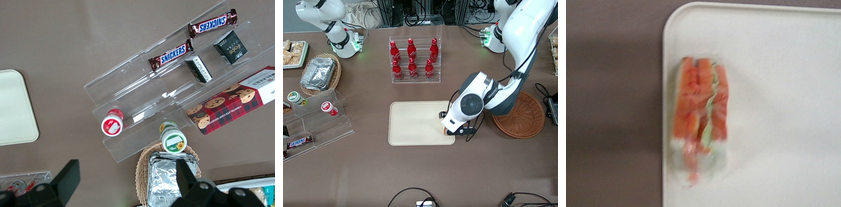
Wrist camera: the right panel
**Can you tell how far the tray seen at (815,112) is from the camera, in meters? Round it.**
roughly 0.33m

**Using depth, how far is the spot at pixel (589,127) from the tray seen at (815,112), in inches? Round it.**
roughly 10in

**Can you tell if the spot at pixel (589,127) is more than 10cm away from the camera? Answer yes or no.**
yes

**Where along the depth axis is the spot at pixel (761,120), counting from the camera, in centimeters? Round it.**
roughly 33cm

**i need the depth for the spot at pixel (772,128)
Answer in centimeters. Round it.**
roughly 34cm

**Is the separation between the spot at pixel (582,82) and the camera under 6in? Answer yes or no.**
no

